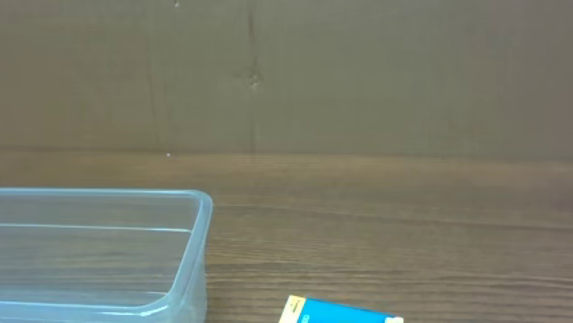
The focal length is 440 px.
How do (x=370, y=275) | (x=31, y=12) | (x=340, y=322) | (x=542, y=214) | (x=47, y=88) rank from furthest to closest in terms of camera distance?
(x=47, y=88)
(x=31, y=12)
(x=542, y=214)
(x=370, y=275)
(x=340, y=322)

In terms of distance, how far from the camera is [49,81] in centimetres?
62.4

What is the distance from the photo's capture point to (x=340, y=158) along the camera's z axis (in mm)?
624

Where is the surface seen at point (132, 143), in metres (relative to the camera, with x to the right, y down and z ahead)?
(-0.239, -0.029, 0.655)

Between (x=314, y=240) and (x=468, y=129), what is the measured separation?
0.302 m

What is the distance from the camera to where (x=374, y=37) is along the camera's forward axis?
582mm

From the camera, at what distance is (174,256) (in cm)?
34.8

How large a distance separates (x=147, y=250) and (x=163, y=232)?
25 mm

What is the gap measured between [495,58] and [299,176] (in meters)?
0.281

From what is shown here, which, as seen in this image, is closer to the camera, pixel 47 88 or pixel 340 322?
pixel 340 322

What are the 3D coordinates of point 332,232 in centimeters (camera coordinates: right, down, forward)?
(4.6, 7.3, 45.4)

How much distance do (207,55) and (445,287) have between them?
16.23 inches

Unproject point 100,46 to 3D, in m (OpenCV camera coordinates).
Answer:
(-0.265, -0.165, 0.602)

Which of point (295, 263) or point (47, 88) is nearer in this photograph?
point (295, 263)

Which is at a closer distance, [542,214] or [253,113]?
[542,214]

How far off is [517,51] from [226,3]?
36.4 cm

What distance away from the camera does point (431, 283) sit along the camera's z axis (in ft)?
1.257

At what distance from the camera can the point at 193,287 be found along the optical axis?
26.1cm

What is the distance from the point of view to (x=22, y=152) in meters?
0.653

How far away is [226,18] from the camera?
1.908 ft

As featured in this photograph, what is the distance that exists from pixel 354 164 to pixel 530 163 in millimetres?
222

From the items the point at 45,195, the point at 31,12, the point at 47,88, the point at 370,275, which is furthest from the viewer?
the point at 47,88

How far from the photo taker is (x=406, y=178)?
22.40 inches
